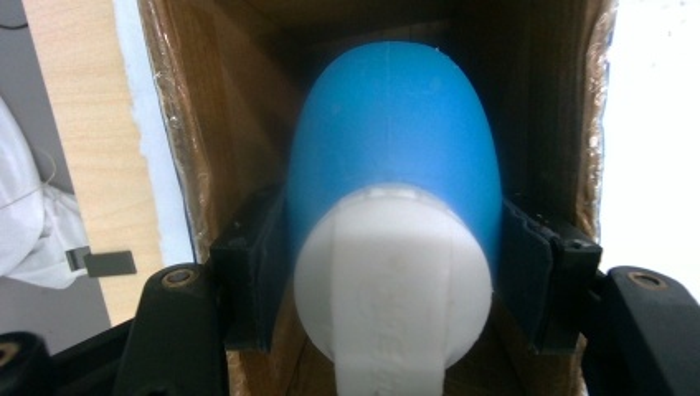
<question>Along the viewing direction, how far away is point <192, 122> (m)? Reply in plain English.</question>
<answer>The camera is separated from point <192, 122> by 0.076 meters.</answer>
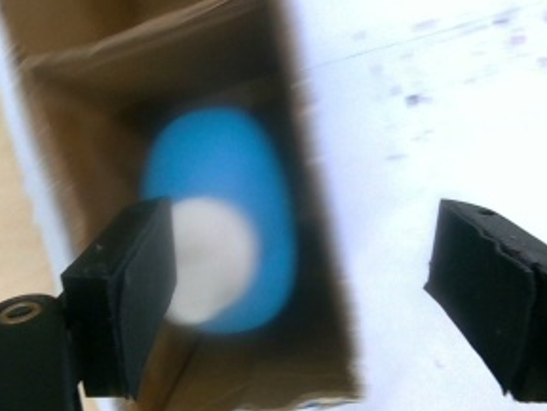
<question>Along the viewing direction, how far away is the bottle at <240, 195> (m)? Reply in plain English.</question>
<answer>The camera is separated from the bottle at <240, 195> by 0.163 meters.</answer>
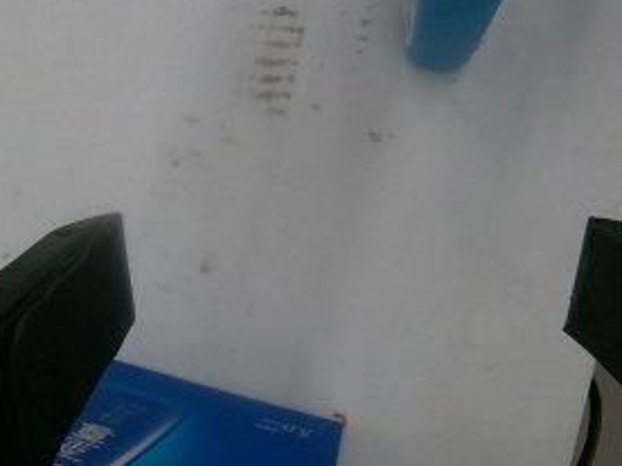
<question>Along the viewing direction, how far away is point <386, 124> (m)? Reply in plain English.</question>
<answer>The camera is separated from point <386, 124> by 0.316 meters.</answer>
